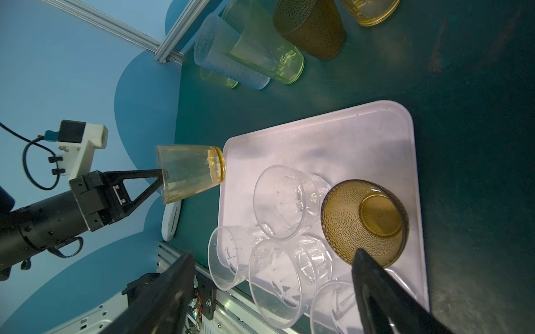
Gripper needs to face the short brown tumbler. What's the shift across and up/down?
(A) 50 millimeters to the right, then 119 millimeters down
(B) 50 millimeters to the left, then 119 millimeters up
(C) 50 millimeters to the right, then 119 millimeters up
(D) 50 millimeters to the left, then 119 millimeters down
C

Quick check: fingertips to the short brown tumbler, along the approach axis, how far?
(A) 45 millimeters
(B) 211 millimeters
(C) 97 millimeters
B

